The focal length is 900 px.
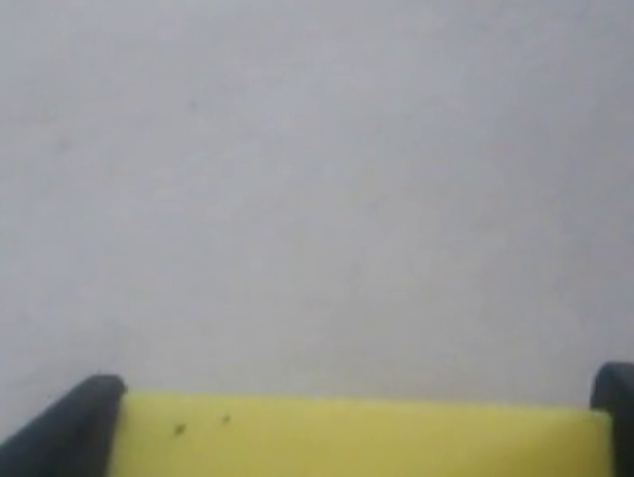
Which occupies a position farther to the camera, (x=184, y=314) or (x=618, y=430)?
(x=184, y=314)

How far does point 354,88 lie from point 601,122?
0.181ft

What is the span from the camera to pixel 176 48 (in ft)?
0.716

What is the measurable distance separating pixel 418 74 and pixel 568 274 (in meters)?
0.058

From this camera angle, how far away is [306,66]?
8.27 inches

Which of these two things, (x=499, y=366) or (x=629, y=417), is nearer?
(x=629, y=417)

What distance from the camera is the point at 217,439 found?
0.377 feet

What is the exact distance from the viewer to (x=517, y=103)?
197 mm

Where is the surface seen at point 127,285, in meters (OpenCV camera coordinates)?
(-0.040, 0.010, 0.195)

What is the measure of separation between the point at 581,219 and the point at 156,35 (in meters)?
0.110

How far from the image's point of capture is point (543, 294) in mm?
179

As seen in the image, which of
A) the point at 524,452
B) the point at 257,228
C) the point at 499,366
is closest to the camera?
the point at 524,452

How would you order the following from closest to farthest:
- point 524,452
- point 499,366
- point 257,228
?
point 524,452, point 499,366, point 257,228

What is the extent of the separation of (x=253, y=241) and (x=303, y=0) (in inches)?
2.50

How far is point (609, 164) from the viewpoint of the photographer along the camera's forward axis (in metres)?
0.188

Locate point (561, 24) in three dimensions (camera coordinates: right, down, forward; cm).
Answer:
(5.6, -4.9, 20.4)

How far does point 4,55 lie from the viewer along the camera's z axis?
0.739 feet

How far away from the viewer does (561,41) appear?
0.202 m

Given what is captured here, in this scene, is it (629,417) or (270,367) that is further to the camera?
(270,367)

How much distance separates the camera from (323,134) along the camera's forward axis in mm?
202

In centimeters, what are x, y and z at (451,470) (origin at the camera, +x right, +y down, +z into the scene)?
(1.3, 2.3, 8.8)

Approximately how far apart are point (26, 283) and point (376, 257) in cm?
7.6

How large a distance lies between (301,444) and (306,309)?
0.092m
